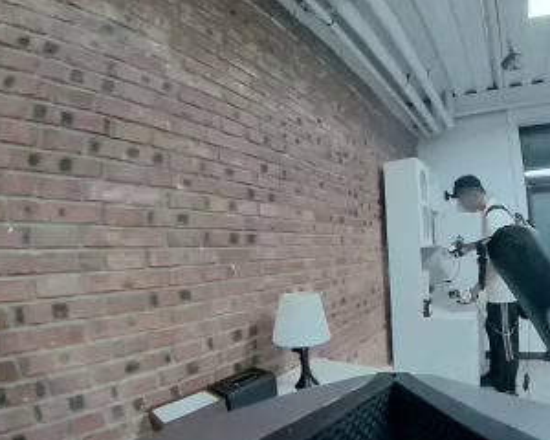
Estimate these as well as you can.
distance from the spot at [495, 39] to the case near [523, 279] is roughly 2.48 meters
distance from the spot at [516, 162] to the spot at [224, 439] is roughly 3.10 meters
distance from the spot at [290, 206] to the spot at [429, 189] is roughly 1.32 meters
